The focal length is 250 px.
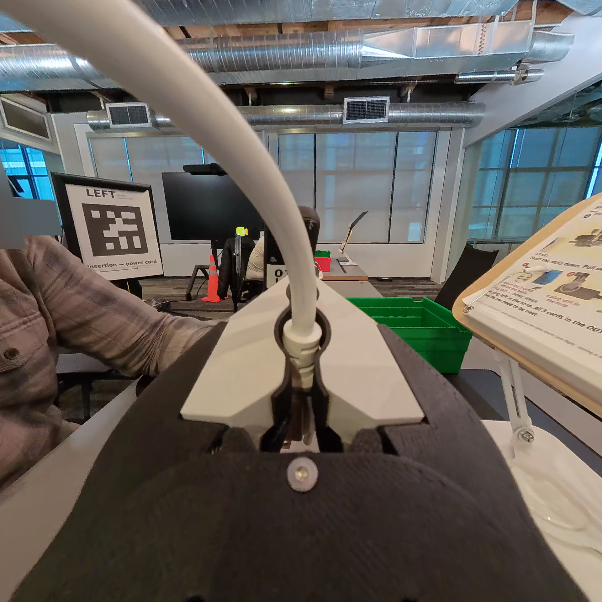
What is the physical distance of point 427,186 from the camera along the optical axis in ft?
16.238

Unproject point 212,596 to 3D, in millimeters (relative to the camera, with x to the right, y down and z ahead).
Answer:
(-13, 43, 36)

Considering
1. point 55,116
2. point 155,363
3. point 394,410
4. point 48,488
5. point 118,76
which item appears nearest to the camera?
point 118,76

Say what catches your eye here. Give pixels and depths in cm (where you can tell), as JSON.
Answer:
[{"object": "green bin", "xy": [419, 329], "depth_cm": 45.8}, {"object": "white cord", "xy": [227, 136]}]

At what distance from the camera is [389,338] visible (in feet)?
0.290

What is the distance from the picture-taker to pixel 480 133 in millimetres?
4019

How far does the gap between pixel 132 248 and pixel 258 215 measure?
314.2cm

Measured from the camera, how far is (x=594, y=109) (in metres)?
3.671

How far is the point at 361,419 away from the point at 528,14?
460.1 cm

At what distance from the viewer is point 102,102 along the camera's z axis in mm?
4078

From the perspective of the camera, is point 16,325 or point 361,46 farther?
point 361,46

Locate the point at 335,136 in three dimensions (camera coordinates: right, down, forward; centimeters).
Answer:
(66.6, -313.2, 481.0)

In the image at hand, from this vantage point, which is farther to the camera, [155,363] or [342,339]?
[155,363]

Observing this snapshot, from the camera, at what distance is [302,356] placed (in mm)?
94

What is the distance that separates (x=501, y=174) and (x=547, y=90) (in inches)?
75.33

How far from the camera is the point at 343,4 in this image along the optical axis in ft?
6.826

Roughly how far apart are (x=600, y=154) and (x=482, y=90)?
2494 millimetres

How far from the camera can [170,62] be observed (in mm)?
39
